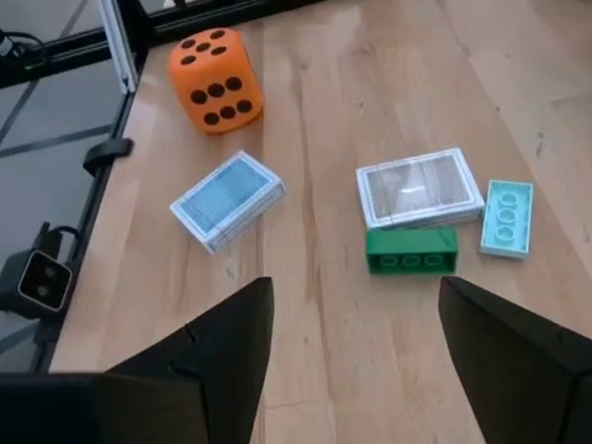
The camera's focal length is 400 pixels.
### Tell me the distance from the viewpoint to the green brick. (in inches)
11.1 inches

